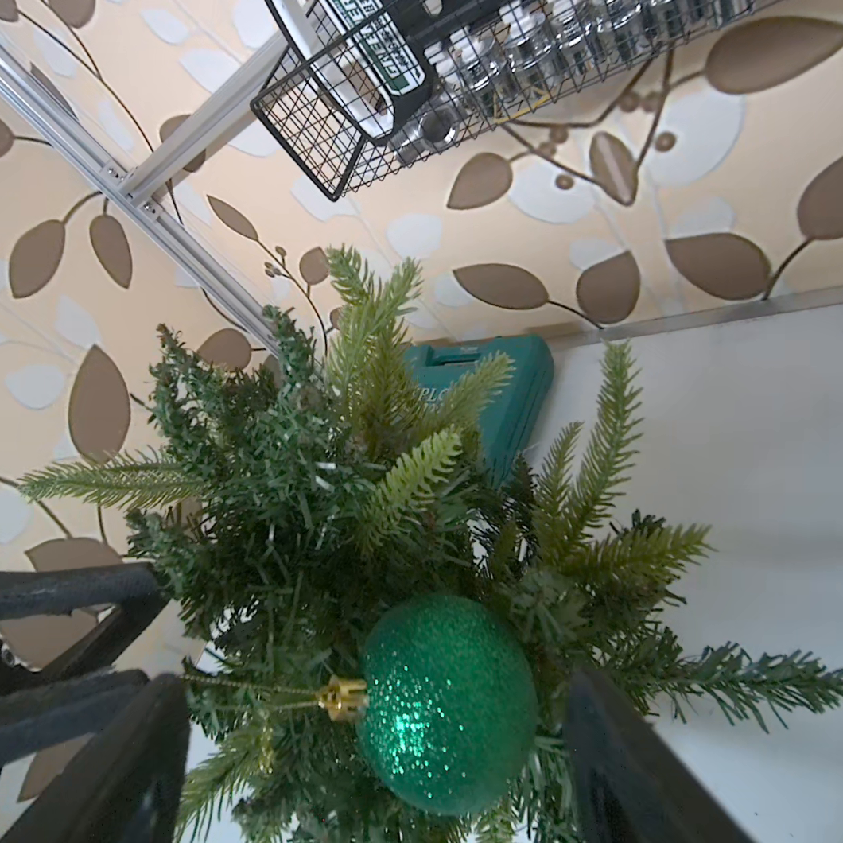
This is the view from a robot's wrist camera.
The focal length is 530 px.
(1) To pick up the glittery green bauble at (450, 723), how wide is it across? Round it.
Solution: Around 5 centimeters, I'd say.
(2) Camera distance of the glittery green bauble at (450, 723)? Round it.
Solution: 14 centimeters.
